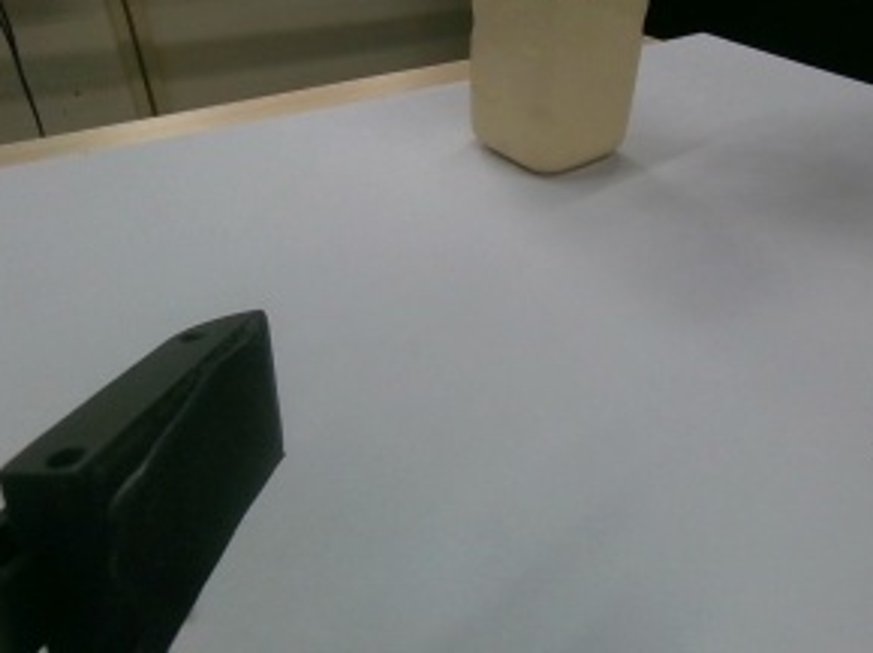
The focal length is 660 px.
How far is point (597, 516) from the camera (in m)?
0.206
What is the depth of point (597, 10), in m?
0.348
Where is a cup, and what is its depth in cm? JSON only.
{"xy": [561, 58], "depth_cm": 35.4}
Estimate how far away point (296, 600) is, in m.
0.178
